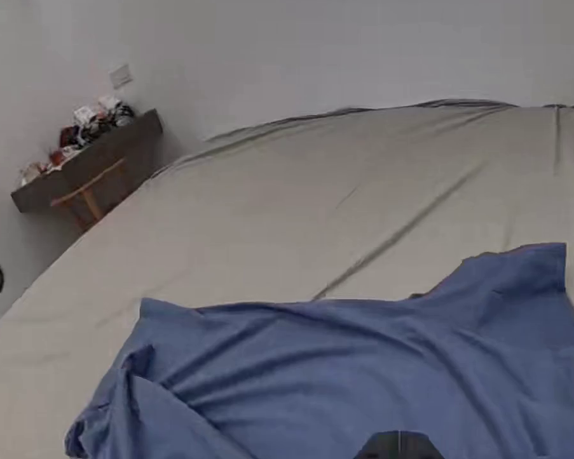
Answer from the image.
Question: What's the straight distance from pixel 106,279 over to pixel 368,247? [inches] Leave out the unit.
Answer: 25.0

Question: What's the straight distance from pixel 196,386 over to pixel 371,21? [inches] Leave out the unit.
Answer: 49.6

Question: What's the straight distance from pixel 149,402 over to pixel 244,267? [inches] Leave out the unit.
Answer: 11.1

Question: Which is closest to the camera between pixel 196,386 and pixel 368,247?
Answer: pixel 196,386

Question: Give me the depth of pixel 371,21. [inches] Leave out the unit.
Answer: 45.9

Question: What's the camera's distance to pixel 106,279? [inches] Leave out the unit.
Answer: 32.5

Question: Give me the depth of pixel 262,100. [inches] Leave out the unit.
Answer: 61.4

